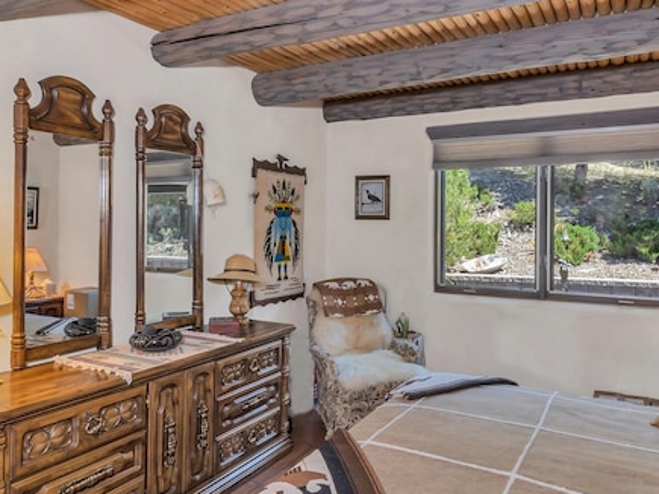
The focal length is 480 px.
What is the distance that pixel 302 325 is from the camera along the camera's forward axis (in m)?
4.21

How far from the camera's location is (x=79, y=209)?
2.46 metres

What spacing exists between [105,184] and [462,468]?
7.16 feet

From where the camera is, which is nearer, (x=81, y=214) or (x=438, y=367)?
(x=81, y=214)

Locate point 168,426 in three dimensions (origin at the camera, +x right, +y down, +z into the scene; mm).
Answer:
(-785, 878, 2360)

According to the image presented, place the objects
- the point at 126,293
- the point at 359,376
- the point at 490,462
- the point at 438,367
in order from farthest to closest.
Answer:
the point at 438,367 > the point at 359,376 > the point at 126,293 > the point at 490,462

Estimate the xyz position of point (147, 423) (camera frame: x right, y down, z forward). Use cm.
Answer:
(-85, 82, 225)

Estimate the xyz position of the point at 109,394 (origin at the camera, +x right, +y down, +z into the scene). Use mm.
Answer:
(-942, 634, 2071)

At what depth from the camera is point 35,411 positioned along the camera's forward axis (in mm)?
1782

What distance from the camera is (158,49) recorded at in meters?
2.83

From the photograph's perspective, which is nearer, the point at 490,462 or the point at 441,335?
the point at 490,462

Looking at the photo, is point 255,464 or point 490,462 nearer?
point 490,462

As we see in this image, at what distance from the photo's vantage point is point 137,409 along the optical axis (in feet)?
7.21

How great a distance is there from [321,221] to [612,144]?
244 centimetres

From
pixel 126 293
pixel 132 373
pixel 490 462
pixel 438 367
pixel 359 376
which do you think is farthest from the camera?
pixel 438 367

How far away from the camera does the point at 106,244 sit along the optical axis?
2.57 metres

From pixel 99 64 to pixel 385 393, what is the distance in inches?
103

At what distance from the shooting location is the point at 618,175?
3658 millimetres

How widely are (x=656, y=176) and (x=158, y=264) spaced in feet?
11.7

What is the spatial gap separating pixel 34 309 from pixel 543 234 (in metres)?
3.55

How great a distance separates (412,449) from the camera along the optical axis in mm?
1816

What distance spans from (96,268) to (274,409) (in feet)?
4.67

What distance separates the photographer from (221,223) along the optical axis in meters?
3.37
